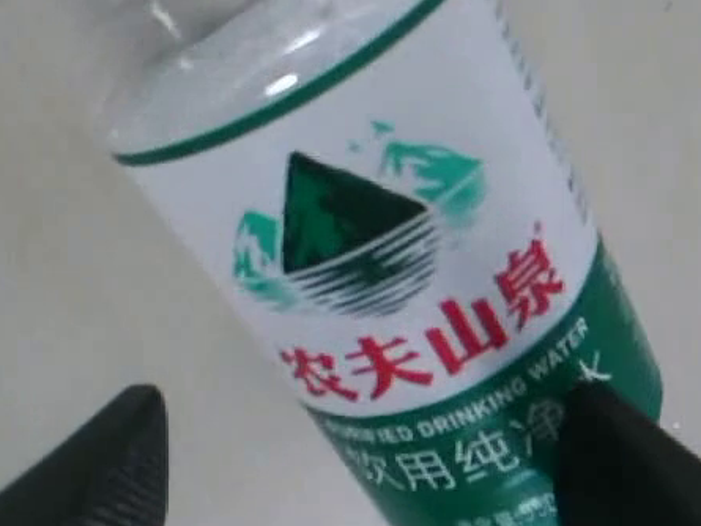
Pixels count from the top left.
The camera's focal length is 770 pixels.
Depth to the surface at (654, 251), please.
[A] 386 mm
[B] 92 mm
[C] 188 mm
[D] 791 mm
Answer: [C]
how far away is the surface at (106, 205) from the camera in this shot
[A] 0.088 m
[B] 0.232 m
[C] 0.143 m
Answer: [C]
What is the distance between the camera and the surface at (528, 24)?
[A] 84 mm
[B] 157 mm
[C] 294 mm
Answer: [B]
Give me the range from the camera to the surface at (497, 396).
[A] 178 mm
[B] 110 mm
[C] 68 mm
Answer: [B]
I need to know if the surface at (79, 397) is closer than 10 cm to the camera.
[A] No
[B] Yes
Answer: [A]
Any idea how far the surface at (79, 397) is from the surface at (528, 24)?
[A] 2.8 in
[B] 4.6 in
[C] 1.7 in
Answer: [B]
